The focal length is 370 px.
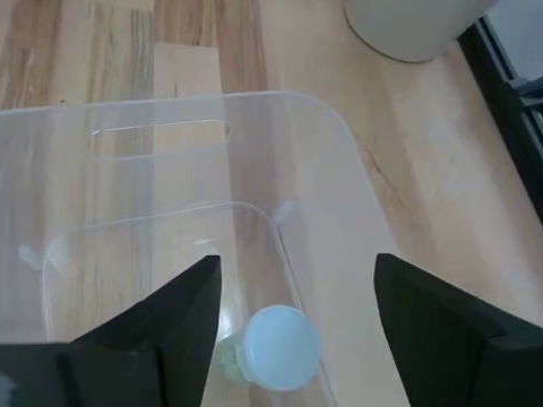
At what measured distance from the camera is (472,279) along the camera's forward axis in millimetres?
237

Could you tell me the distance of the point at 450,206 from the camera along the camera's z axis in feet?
0.85

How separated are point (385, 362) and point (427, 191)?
120mm

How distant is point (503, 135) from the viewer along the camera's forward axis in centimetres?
30.7

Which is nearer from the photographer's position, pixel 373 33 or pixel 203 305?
pixel 203 305

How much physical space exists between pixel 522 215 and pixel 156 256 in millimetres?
258

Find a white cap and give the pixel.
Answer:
(281, 346)

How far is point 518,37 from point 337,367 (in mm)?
336

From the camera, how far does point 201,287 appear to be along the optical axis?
3.34 inches

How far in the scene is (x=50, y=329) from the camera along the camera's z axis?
15.5 cm

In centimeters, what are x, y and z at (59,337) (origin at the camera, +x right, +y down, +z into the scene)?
(-9.4, 5.9, 15.5)

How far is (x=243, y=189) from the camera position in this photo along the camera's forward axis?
0.706ft

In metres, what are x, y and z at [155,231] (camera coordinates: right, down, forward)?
(-0.061, 0.015, 0.189)

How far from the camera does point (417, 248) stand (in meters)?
0.23

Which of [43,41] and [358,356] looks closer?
[358,356]

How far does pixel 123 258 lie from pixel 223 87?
0.13 metres

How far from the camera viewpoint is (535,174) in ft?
0.94

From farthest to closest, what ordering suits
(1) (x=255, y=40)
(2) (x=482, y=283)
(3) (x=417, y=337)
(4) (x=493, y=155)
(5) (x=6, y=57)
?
(4) (x=493, y=155) → (1) (x=255, y=40) → (2) (x=482, y=283) → (5) (x=6, y=57) → (3) (x=417, y=337)
